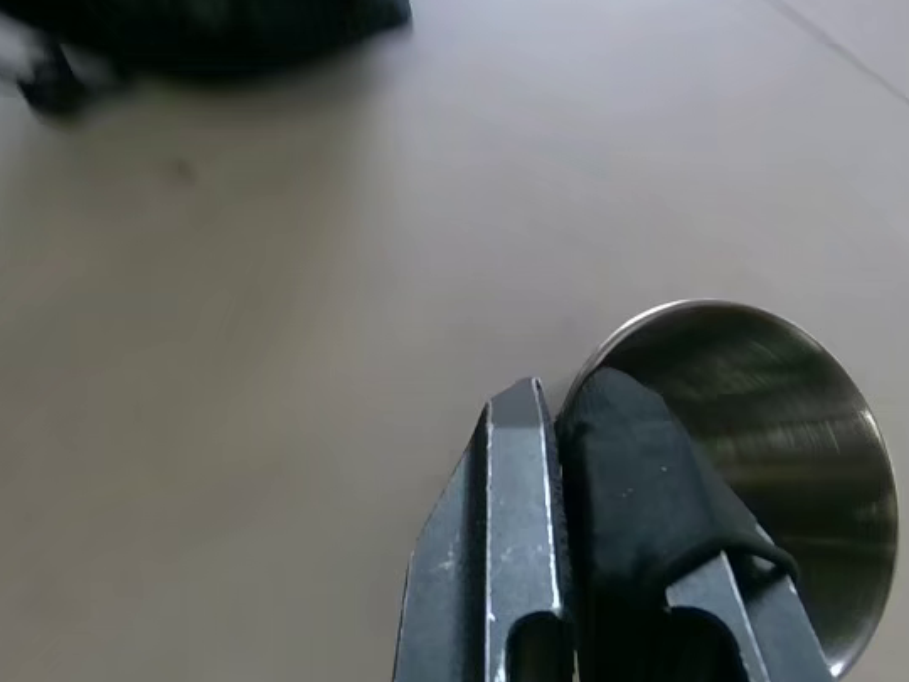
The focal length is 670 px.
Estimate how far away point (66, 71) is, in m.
0.189
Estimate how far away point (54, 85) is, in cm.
18.7
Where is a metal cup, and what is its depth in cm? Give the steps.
Position in the image: (790, 442)
Edges: (666, 305), (891, 584)
Span in pixels = √((891 − 666)² + (584 − 305)²) = 358 px
Actual span ≈ 7.4 cm
Depth = focal length × actual span ÷ span in pixels = 670 × 7.4 ÷ 358 = 13.8 cm
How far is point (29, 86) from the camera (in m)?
0.185
